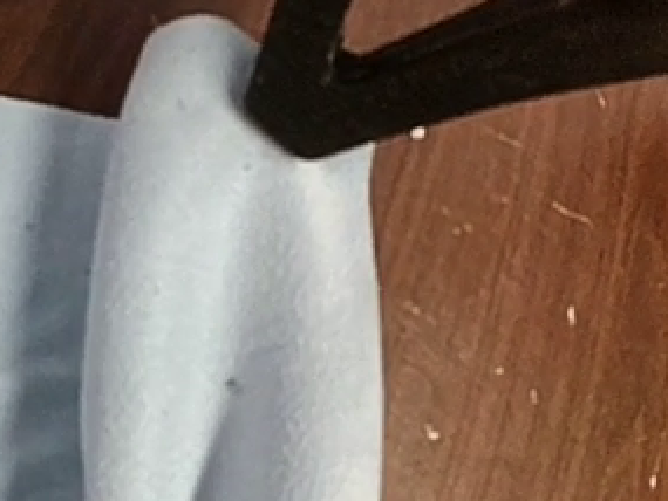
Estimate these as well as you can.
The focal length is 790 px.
In this image, the depth of point (x=24, y=481) is roughly 11.6 centimeters.
Looking through the camera, point (x=594, y=312) is about 21.6 centimeters away.
Compared with point (x=298, y=155), point (x=406, y=153) is farther from the lens by 6.5 centimeters.
In this image, the depth of point (x=198, y=331) is roughly 11.4 centimeters.
Point (x=240, y=490) has a depth from the camera of 10.6 centimeters.
The actual distance between point (x=406, y=153) and point (x=198, y=331) is close to 9.4 centimeters.
